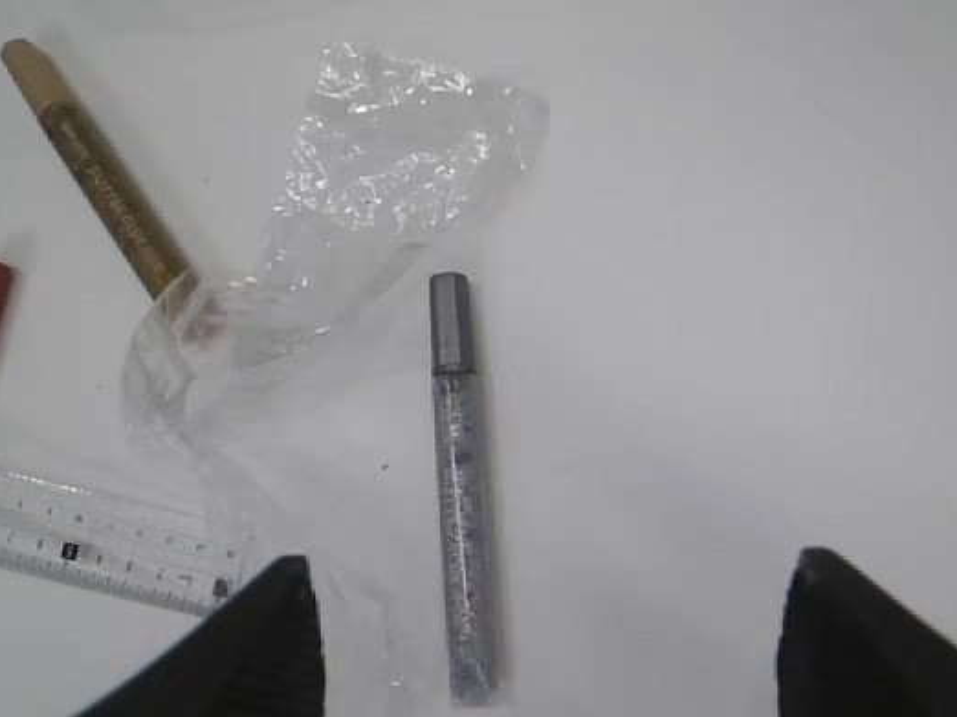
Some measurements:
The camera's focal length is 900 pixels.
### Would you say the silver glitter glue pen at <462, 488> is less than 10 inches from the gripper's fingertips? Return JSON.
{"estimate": true}

